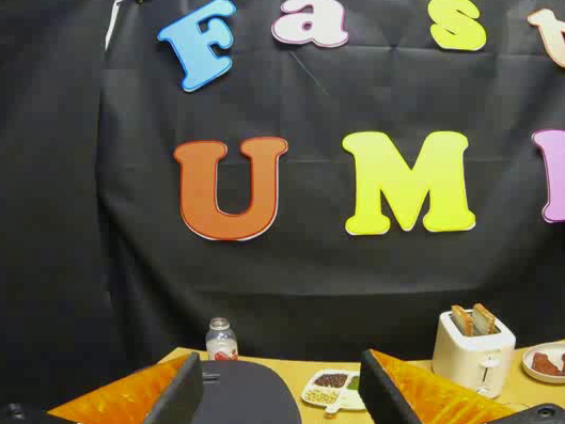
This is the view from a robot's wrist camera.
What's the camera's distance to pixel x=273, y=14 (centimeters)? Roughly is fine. Seen from the camera, pixel x=273, y=14 lies at a depth of 90 cm.
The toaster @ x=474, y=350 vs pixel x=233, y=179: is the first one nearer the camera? yes
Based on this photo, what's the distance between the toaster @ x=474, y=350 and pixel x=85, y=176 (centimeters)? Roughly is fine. The Euclidean distance from the toaster @ x=474, y=350 to pixel x=85, y=176 measures 106 cm.
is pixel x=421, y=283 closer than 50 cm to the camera no
